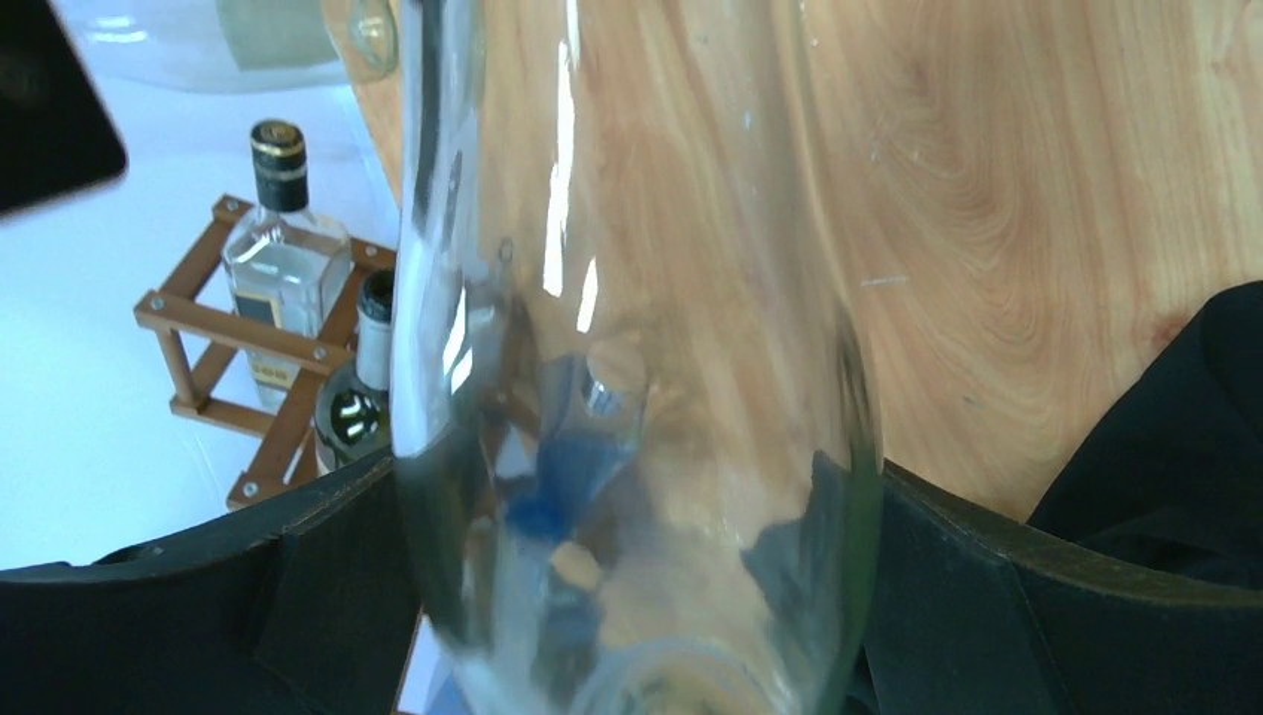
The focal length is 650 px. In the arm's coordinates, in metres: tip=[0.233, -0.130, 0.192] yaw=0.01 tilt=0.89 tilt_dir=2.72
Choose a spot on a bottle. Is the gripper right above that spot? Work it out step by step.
Bottle: pixel (286, 246)
Spot straight below the gripper: (986, 262)
Offset right in the picture ~ -0.378 m
Offset up in the picture ~ -0.062 m, after correcting for the viewing angle (in raw pixels, the point is above the landing spot)
Picture right, in the arm's axes = (cos(yaw), sin(yaw)) = (cos(0.01), sin(0.01)) = (1.000, 0.010)
Picture up, in the arm's axes = (-sin(yaw), cos(yaw)) = (-0.010, 1.000)
Move = offset right * picture right + offset up * picture up = -0.378 * (1.000, 0.010) + (-0.062) * (-0.010, 1.000) = (-0.377, -0.066) m
Target = tip + move = (0.233, -0.130) + (-0.377, -0.066) = (-0.144, -0.196) m
Length of the move = sqrt((-0.377)**2 + (-0.066)**2) = 0.383 m
Lined up (within 0.02 m)? 0.383 >= 0.02, so no
